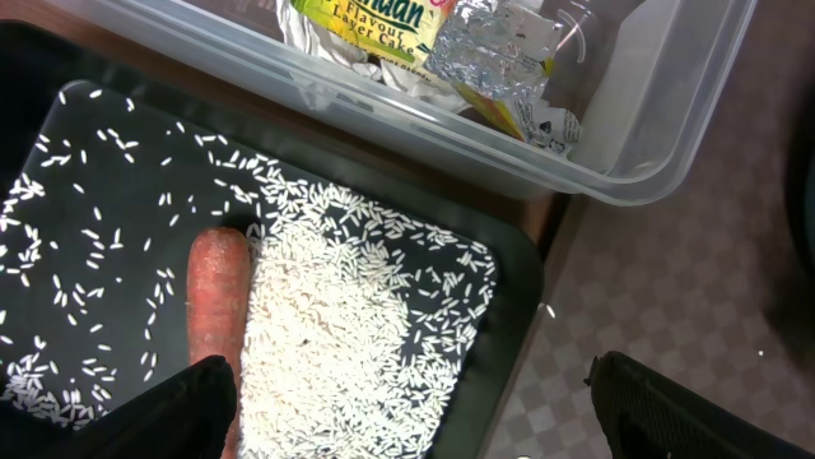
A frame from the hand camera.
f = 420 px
Prompt: Must the end effector translate rightward to align with the black tray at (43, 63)? Format: JSON
Response: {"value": false}

Prompt: Must the end effector translate rightward to align with the carrot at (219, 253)? Format: JSON
Response: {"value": false}

Prompt: tcp to the carrot along the approach axis, how far
Measure in centimetres. Format: JSON
Response: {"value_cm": 9.2}

